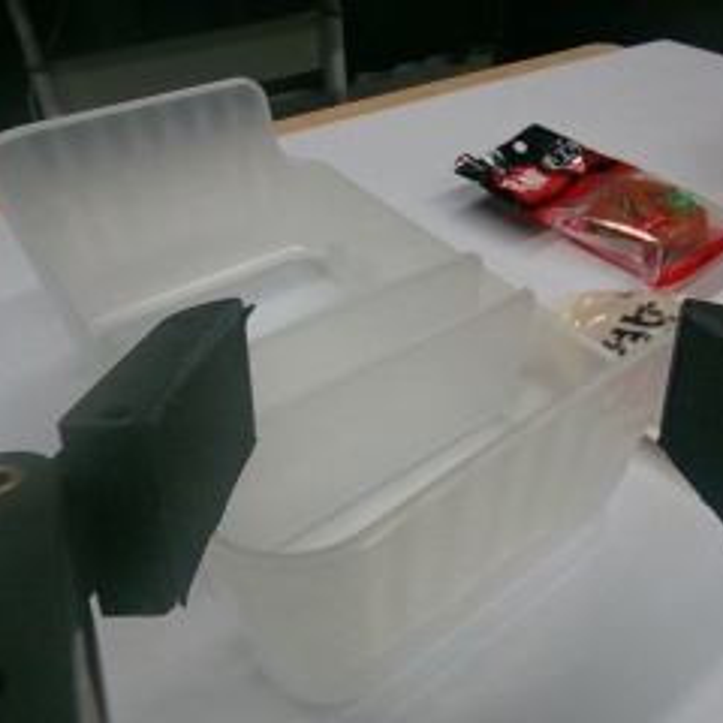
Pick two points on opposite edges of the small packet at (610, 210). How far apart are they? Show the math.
True size ~ 15.2 cm
Opposite edges: (465, 155), (718, 252)
Size in pixels = sqrt((718 - 465)**2 + (252 - 155)**2) = 271 px
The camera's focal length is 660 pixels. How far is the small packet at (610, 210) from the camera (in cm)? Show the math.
Depth = focal length * true size / size in pixels = 660 * 15.2 / 271 = 37.0 cm
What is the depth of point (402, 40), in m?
2.460
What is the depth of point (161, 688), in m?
0.184
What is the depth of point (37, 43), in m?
1.422
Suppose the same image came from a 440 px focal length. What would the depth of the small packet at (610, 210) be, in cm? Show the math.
Depth = focal length * true size / size in pixels = 440 * 15.2 / 271 = 24.7 cm
